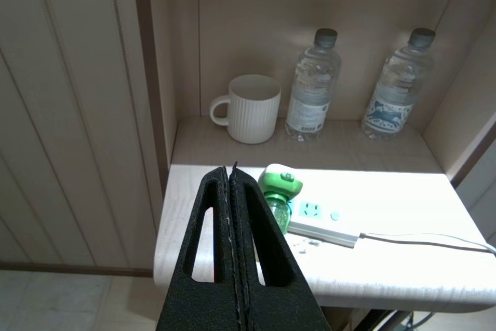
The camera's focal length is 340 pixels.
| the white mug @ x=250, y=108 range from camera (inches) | 22.7 |
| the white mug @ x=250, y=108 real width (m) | 0.114 |
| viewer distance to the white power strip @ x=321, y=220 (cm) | 47.7 |
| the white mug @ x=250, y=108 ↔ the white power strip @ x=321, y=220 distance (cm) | 22.1 |
